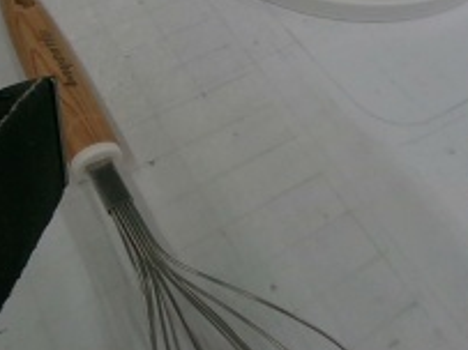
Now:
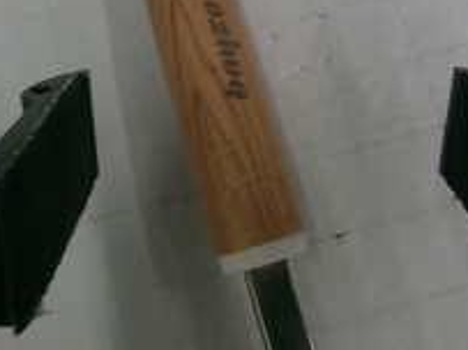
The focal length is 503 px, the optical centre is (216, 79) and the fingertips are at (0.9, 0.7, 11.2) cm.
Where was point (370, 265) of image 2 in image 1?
[172, 173]
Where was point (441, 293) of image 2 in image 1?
[216, 177]
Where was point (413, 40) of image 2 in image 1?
[179, 57]
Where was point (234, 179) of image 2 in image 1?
[72, 121]
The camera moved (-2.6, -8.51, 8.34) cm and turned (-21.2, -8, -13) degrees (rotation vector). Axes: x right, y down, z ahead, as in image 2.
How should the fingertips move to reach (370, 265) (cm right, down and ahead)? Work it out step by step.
In image 1: (172, 173)
Lens distortion: small
Without the rotation = (172, 173) rotated by (21.2, 8, 13) degrees = (244, -18)
Shift in y = -18 - 265 = -283 px
Pixels from centre = -18 - 79 = -97 px
Depth = (focal length * move down - pixels from centre * move ahead) / shift = (503 * (-8.51) - (-97) * 8.34) / (-283) = (-4280.53 - (-808.98)) / (-283) = -3471.55 / (-283) = 12.3 cm
Right of the camera = (x - centre x) * depth / focal length = (370 - 216) * 12.3 / 503 = 3.8 cm
Down from the camera = (y - centre y) * depth / focal length = (265 - 79) * 12.3 / 503 = 4.5 cm
Offset = (right, down, depth) - fingertips = (3.8, 4.5, 12.3) - (0.9, 0.7, 11.2) = (2.9, 3.8, 1.1) cm
Between the fingers? no
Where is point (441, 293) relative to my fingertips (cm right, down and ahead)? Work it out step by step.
In image 1: (216, 177)
Lens distortion: small
Without the rotation = (216, 177) rotated by (21.2, 8, 13) degrees = (286, -4)
Shift in y = -4 - 293 = -297 px
Pixels from centre = -4 - 79 = -83 px
Depth = (focal length * move down - pixels from centre * move ahead) / shift = (503 * (-8.51) - (-83) * 8.34) / (-297) = (-4280.53 - (-692.22)) / (-297) = -3588.31 / (-297) = 12.1 cm
Right of the camera = (x - centre x) * depth / focal length = (441 - 216) * 12.1 / 503 = 5.4 cm
Down from the camera = (y - centre y) * depth / focal length = (293 - 79) * 12.1 / 503 = 5.1 cm
Offset = (right, down, depth) - fingertips = (5.4, 5.1, 12.1) - (0.9, 0.7, 11.2) = (4.5, 4.4, 0.9) cm
Between the fingers? no
